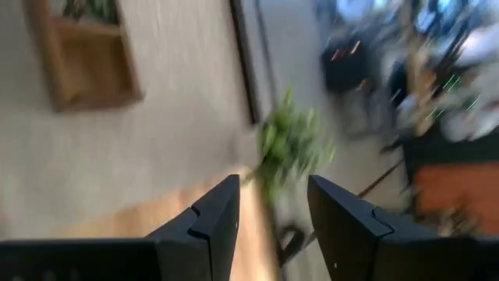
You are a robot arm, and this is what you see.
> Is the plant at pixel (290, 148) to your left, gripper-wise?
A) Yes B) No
B)
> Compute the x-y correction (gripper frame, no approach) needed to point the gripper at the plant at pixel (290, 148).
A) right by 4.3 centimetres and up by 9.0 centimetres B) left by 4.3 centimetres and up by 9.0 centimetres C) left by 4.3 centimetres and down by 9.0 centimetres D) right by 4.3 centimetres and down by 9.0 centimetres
D)
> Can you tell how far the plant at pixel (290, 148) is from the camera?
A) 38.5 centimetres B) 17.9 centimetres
A)
